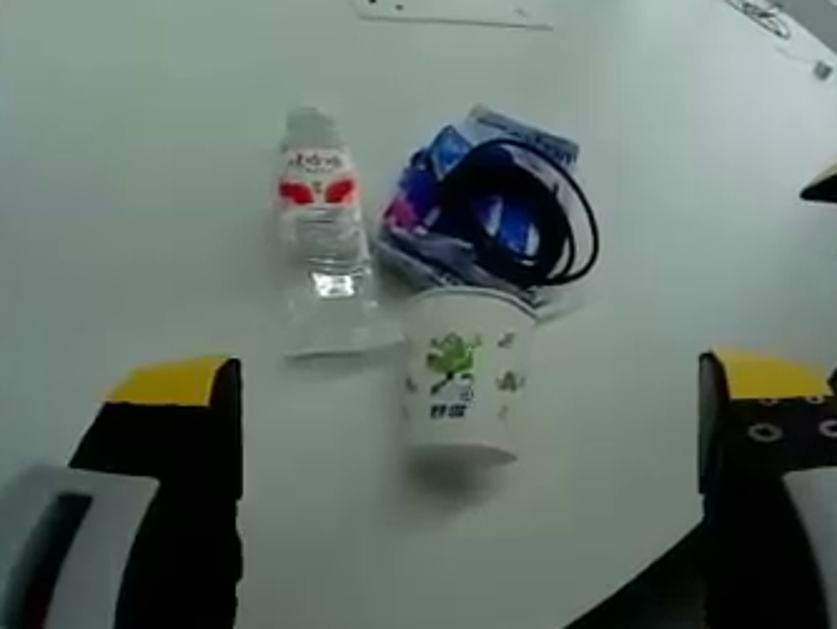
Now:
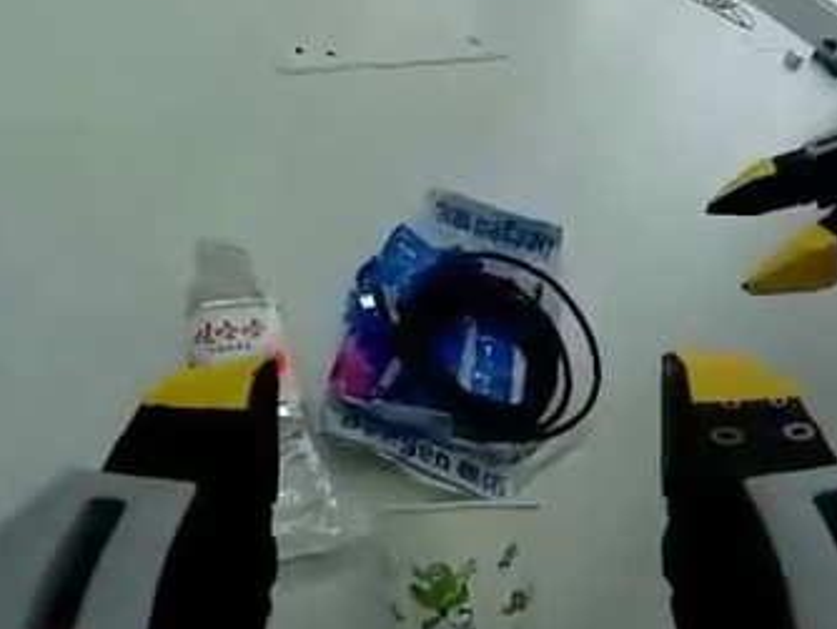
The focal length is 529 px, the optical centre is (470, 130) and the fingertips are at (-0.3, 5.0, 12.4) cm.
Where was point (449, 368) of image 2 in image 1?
[480, 221]
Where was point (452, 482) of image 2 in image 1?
[471, 290]
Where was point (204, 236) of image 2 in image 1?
[292, 111]
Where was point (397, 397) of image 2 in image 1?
[436, 231]
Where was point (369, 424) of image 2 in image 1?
[411, 253]
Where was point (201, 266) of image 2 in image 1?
[291, 128]
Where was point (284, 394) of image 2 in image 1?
[352, 207]
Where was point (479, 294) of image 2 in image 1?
[508, 181]
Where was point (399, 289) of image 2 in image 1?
[444, 163]
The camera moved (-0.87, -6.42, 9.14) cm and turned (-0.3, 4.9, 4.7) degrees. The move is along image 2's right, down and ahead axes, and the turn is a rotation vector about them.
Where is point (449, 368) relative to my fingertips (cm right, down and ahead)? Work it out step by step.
In image 1: (480, 221)
Lens distortion: too large to triangulate
Depth by eye ≈ 26.0 cm
Right of the camera ≈ -1.1 cm
Down from the camera ≈ 12.6 cm
From the fingertips = (right, down, depth) - fingertips = (-1.1, 12.6, 26.0) - (-0.3, 5.0, 12.4) = (-0.8, 7.6, 13.6) cm
If I closed now, would that point be between the fingertips? no
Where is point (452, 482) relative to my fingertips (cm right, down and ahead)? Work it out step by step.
In image 1: (471, 290)
Lens distortion: too large to triangulate
Depth by eye ≈ 21.3 cm
Right of the camera ≈ -0.9 cm
Down from the camera ≈ 16.9 cm
From the fingertips = (right, down, depth) - fingertips = (-0.9, 16.9, 21.3) - (-0.3, 5.0, 12.4) = (-0.6, 11.9, 8.9) cm
If I closed now, would that point be between the fingertips? no
